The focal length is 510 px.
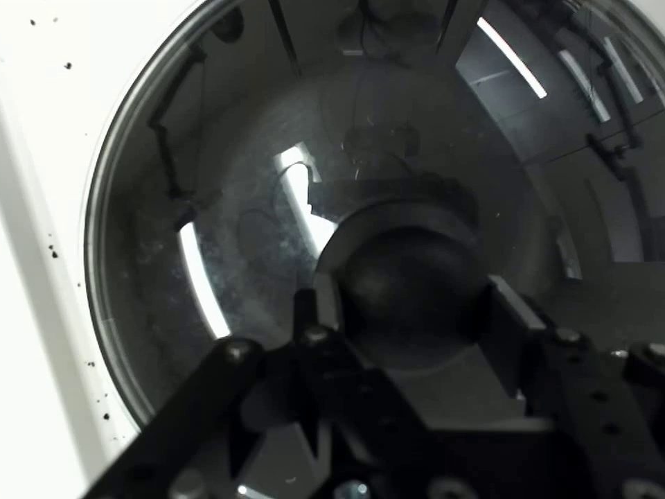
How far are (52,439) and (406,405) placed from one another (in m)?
0.357

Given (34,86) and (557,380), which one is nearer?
(557,380)

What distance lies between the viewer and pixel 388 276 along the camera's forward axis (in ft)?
0.502

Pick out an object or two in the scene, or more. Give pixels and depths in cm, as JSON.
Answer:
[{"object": "dark round knob", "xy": [412, 276], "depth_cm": 15.3}]

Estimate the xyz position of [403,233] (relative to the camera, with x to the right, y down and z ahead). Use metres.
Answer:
(0.022, -0.005, 0.160)

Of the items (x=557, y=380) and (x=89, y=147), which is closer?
(x=557, y=380)

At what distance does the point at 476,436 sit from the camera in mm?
96

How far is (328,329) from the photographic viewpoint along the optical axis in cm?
12.7

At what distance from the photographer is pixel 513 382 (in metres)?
0.142

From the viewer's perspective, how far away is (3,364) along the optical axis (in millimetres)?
349

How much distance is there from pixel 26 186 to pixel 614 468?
0.341m

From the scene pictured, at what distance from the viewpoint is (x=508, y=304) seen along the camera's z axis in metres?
0.147

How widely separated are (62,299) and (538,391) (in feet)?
1.013

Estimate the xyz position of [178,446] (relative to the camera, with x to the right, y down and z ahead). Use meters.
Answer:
(-0.027, 0.034, 0.087)

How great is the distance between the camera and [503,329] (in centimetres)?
14.8

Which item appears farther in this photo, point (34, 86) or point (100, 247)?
point (34, 86)

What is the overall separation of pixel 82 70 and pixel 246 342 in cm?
25.7

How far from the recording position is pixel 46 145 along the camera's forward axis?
31.0cm
